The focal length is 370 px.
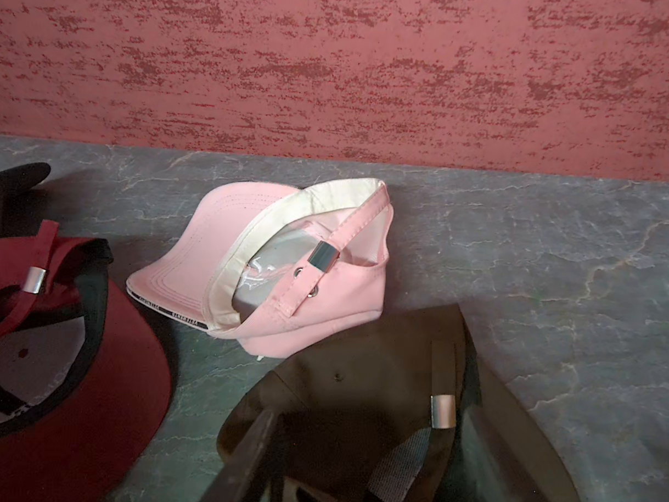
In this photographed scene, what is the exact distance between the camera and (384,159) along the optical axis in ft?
1.671

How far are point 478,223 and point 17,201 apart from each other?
0.619m

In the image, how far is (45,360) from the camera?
38.1 cm

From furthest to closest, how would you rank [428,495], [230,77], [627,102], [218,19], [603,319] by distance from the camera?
1. [230,77]
2. [218,19]
3. [627,102]
4. [603,319]
5. [428,495]

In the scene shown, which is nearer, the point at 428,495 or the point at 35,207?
the point at 428,495

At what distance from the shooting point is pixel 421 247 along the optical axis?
0.411 metres

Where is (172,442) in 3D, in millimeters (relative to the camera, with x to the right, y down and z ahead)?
(-127, 141, 323)

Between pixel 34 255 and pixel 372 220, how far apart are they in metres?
0.307

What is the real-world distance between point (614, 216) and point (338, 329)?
34.7cm

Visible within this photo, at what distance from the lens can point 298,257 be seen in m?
0.411

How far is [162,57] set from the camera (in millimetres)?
496

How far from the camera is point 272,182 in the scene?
51.5cm

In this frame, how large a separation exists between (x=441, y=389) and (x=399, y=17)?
337mm

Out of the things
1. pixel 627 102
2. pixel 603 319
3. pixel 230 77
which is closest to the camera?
pixel 603 319

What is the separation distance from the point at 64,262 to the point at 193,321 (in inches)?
5.74

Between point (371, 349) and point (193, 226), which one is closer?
point (371, 349)

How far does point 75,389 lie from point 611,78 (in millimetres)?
569

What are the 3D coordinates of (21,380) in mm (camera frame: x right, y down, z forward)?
(-279, 107, 373)

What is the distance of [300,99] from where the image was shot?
1.569 feet

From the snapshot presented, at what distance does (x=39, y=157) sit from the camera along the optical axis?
0.621 meters

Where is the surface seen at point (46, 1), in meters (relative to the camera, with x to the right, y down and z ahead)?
(-0.363, -0.297, 0.488)

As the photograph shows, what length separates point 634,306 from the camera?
0.331m

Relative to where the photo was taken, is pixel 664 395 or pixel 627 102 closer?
pixel 664 395
